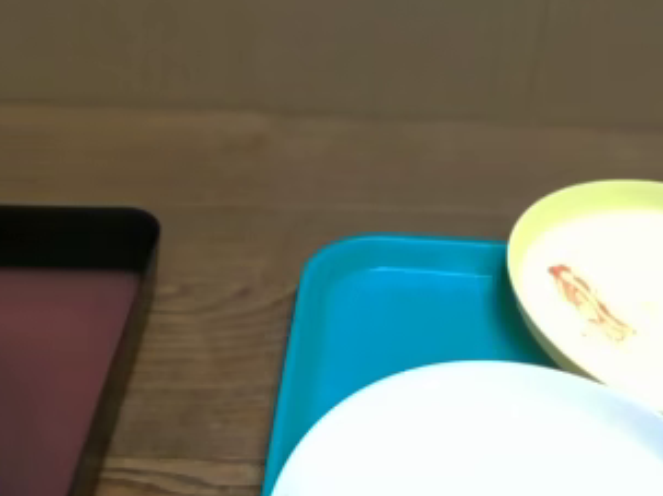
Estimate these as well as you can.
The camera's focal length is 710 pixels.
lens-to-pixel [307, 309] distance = 38 centimetres
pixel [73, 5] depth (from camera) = 58 centimetres
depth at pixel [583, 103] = 61 centimetres
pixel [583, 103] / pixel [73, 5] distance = 44 centimetres
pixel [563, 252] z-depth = 41 centimetres
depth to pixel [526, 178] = 52 centimetres
